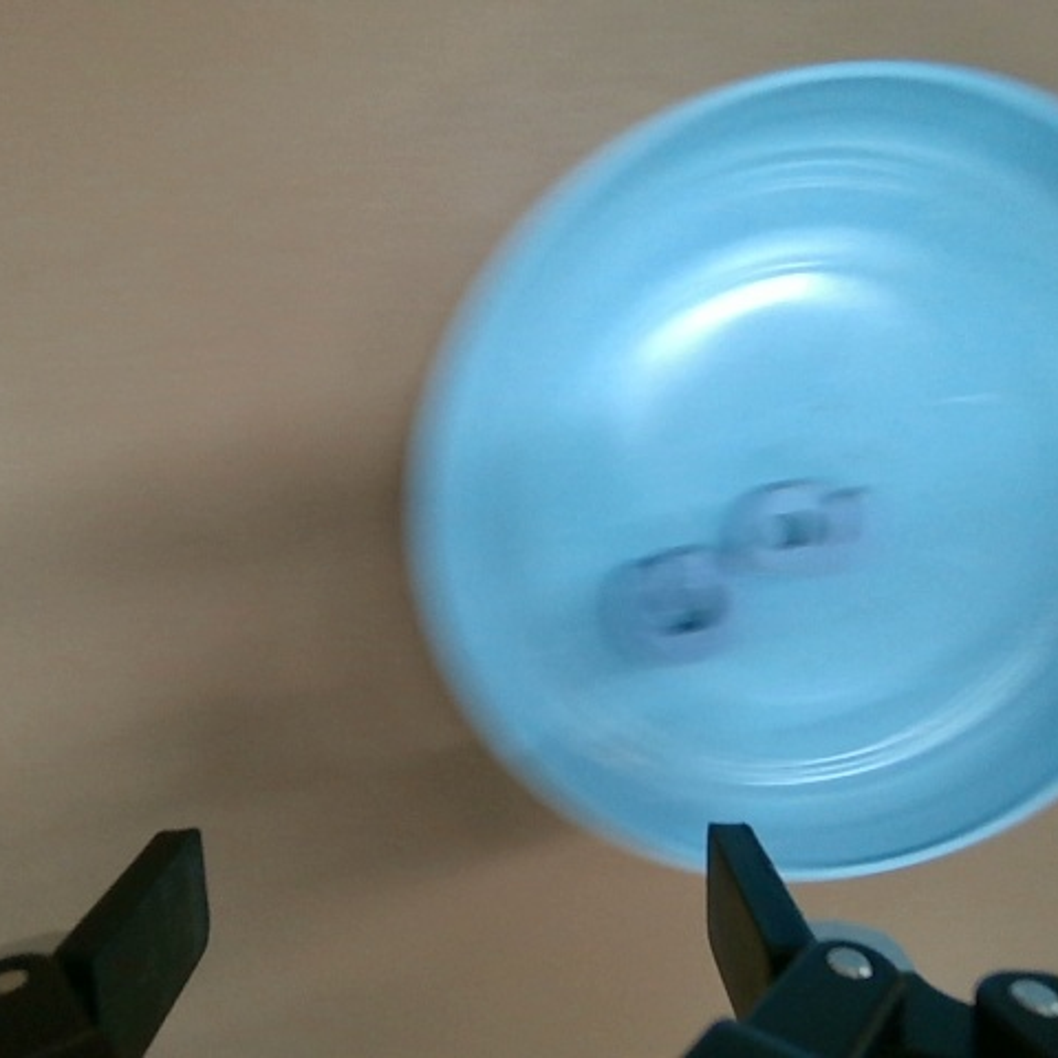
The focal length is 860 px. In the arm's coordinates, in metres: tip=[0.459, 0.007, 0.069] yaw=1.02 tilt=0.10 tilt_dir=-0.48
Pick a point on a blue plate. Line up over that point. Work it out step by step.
Blue plate: at (812, 457)
Where the gripper would land: (467, 692)
Offset right in the image ≈ 0.090 m
Offset up in the image ≈ 0.064 m
Image right, in the arm's axes = (cos(yaw), sin(yaw)) = (cos(1.02), sin(1.02)) = (0.523, 0.852)
Image up, in the arm's axes = (-sin(yaw), cos(yaw)) = (-0.852, 0.523)
Move = offset right * image right + offset up * image up = 0.090 * (0.523, 0.852) + 0.064 * (-0.852, 0.523) = (-0.007, 0.110) m
Goal = tip + move = (0.459, 0.007) + (-0.007, 0.110) = (0.452, 0.117) m
Length of the move = sqrt((-0.007)^2 + 0.110^2) = 0.110 m
Lined up before moving (within 0.02 m)? 0.110 >= 0.02, so no
